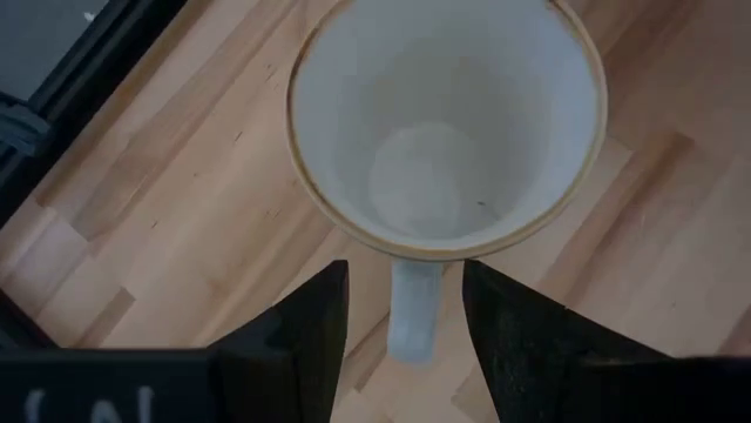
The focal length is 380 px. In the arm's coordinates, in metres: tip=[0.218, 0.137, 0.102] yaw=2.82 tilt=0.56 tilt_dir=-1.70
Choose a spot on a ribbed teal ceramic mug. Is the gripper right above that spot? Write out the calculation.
Ribbed teal ceramic mug: at (447, 100)
Going straight down, the gripper lands at: (420, 286)
Gap right in the picture ≈ 0.013 m
Gap up in the picture ≈ 0.065 m
Picture right, in the arm's axes = (cos(yaw), sin(yaw)) = (cos(2.82), sin(2.82)) = (-0.949, 0.316)
Picture up, in the arm's axes = (-sin(yaw), cos(yaw)) = (-0.316, -0.949)
Move = gap right × picture right + gap up × picture up = 0.013 × (-0.949, 0.316) + 0.065 × (-0.316, -0.949) = (-0.033, -0.058) m
Goal = tip + move = (0.218, 0.137) + (-0.033, -0.058) = (0.185, 0.079) m
Distance to move = √((-0.033)² + (-0.058)²) = 0.067 m
Lined up (within 0.02 m)? 0.067 ≥ 0.02, so no
